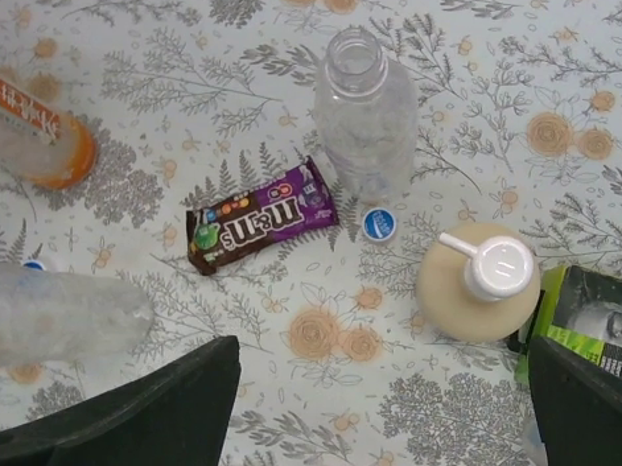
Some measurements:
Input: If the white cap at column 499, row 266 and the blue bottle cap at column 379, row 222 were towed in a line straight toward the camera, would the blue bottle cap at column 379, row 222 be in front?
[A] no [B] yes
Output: [A] no
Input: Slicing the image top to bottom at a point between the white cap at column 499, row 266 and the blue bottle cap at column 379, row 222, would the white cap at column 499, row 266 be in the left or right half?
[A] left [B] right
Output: [B] right
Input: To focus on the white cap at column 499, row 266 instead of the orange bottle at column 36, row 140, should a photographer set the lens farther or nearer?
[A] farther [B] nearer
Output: [B] nearer
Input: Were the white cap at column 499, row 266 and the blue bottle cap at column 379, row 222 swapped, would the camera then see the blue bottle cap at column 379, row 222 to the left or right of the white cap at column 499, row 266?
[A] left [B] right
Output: [B] right
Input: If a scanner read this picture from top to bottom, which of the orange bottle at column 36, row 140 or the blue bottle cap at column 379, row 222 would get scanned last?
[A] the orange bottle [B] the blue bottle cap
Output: [B] the blue bottle cap
